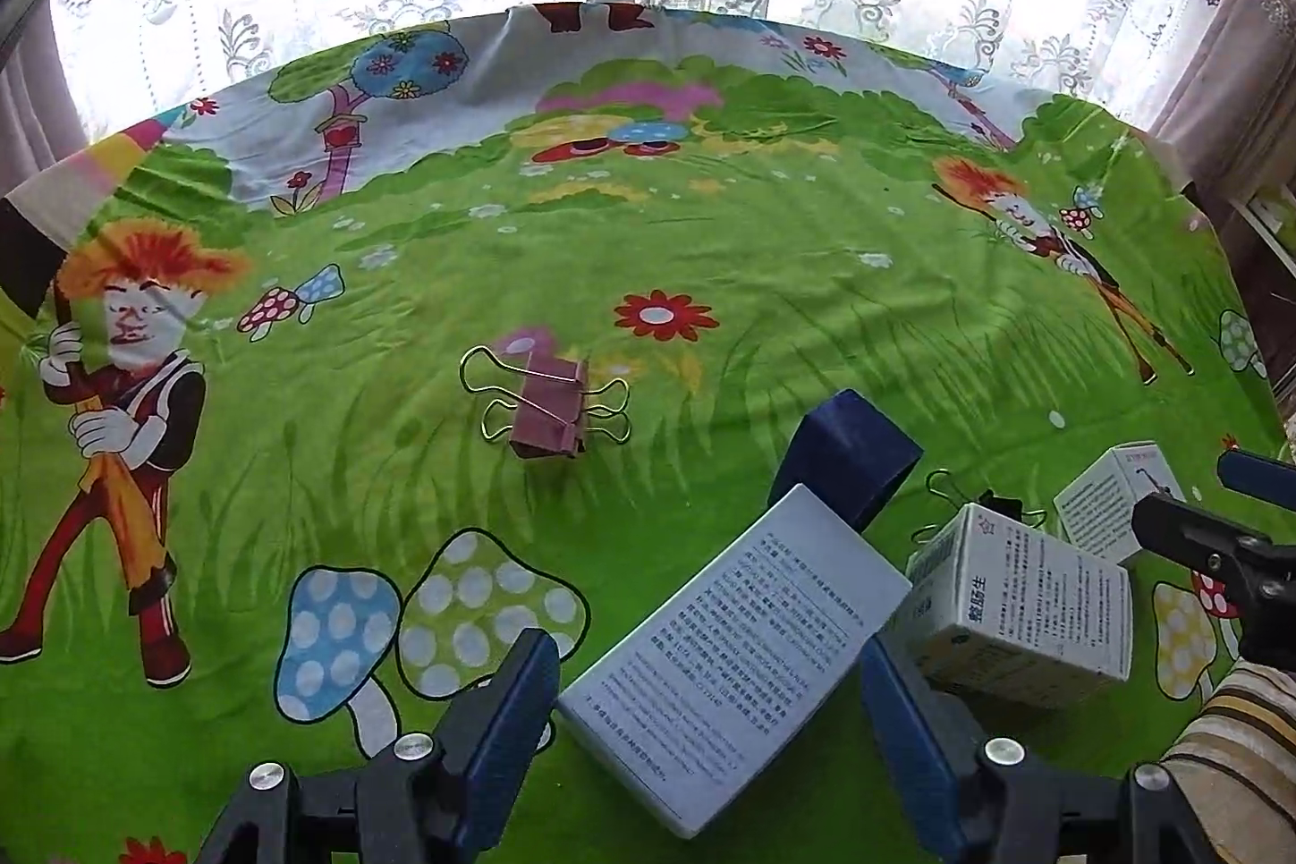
With x increasing rightward, is the step dx from the image centre to the white medicine box seen at (1020, 616) positive? Answer in JSON.
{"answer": "yes"}
Suppose two copies of the white medicine box seen at (1020, 616) slid sideways at the same speed in opposite directions. Which way, right or left, is the one that exits the photo last going? Answer in JSON.
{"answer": "left"}
